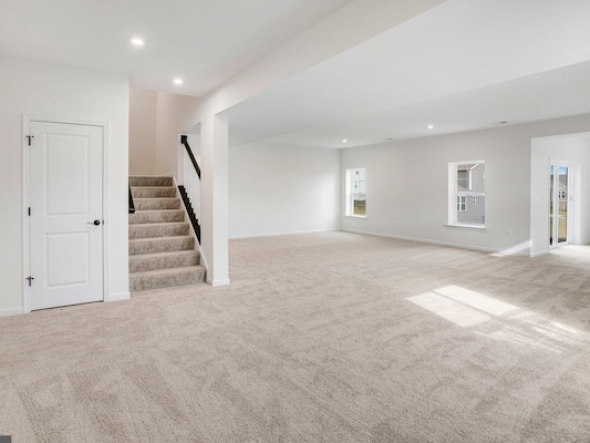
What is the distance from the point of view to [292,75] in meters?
3.42

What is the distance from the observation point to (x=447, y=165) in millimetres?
8738

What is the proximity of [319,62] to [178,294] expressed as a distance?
3165 mm

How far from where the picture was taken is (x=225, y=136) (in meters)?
5.09

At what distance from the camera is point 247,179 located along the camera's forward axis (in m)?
10.0

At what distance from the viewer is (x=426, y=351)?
9.63ft

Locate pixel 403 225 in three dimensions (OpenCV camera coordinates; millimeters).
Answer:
(2917, 106, 9902)

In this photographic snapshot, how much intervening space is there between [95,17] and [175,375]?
2.87m

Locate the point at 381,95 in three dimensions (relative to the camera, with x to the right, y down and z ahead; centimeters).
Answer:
(98, -143, 420)

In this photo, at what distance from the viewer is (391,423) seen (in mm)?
2011

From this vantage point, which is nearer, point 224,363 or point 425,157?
point 224,363

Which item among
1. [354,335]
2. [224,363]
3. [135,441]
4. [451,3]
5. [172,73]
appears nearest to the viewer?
[135,441]

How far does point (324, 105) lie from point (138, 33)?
2234mm

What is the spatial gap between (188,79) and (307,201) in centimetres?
706

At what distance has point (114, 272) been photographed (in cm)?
433

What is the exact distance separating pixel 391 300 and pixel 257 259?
3.18 m

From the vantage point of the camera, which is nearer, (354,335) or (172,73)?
(354,335)

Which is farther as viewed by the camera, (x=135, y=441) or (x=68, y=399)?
(x=68, y=399)

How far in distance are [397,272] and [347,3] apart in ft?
13.3

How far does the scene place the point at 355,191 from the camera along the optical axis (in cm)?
1186

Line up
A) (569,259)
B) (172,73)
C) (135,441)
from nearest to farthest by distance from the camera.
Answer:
(135,441) → (172,73) → (569,259)

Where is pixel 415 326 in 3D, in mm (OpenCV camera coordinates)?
(1147, 996, 3493)

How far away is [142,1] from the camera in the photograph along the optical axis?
272cm
